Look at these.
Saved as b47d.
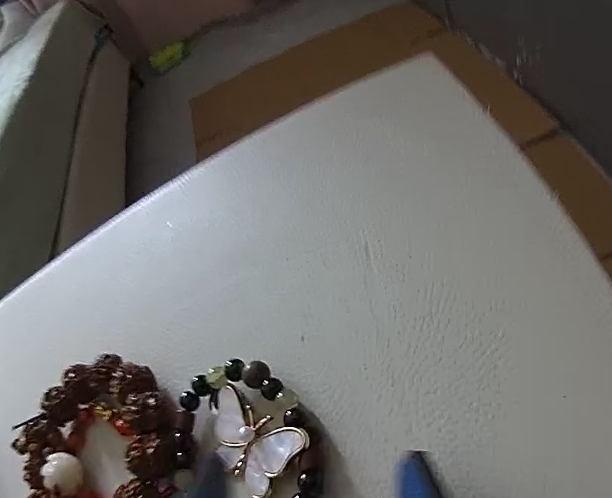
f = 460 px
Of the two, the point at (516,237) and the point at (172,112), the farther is the point at (172,112).
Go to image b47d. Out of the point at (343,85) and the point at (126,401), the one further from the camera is the point at (343,85).
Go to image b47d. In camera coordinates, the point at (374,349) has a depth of 143 millimetres.
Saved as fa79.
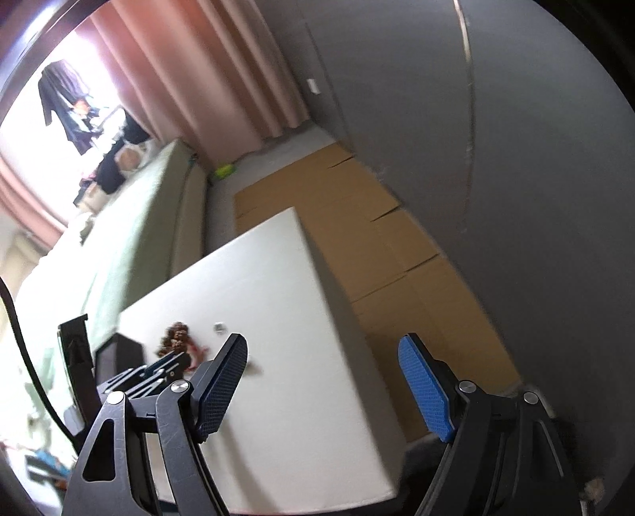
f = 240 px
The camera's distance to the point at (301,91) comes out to 1219 millimetres.
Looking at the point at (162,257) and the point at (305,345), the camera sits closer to the point at (305,345).
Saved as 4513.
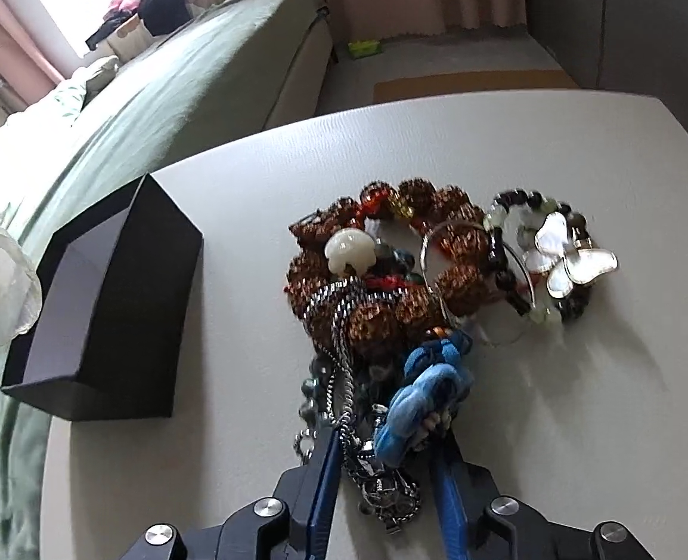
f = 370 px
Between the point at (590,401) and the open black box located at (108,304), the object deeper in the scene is the open black box located at (108,304).
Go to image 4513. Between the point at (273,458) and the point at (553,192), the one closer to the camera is the point at (273,458).
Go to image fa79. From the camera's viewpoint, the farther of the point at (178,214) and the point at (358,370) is the point at (178,214).
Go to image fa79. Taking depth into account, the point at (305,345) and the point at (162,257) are 664 millimetres apart.
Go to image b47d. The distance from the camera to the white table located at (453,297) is 141 millimetres.
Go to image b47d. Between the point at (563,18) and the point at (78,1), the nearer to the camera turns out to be the point at (563,18).
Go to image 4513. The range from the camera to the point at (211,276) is 207 millimetres.
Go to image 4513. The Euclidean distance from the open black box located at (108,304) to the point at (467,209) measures 161 millimetres.
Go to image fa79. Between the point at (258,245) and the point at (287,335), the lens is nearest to the point at (287,335).
